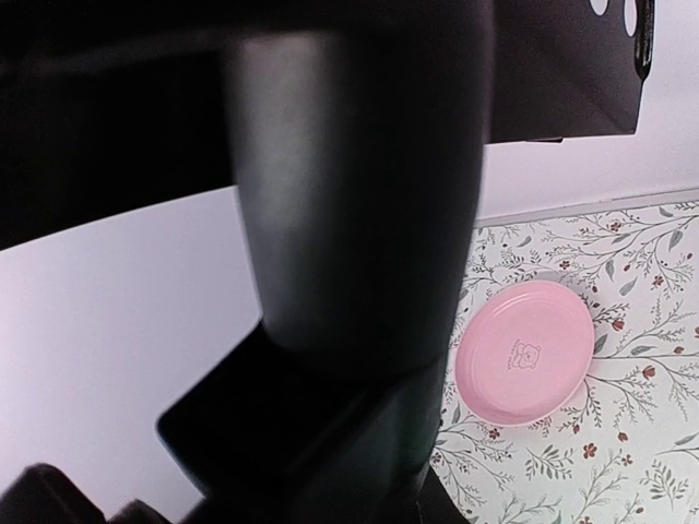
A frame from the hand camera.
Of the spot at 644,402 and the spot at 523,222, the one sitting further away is the spot at 523,222.
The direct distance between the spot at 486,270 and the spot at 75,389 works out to 67.1 centimeters.
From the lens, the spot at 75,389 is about 42.6 centimeters away.
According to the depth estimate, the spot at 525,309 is 46.7 centimeters from the camera.
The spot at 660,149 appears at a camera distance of 33.8 centimeters.
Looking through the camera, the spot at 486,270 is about 57.8 centimeters away.
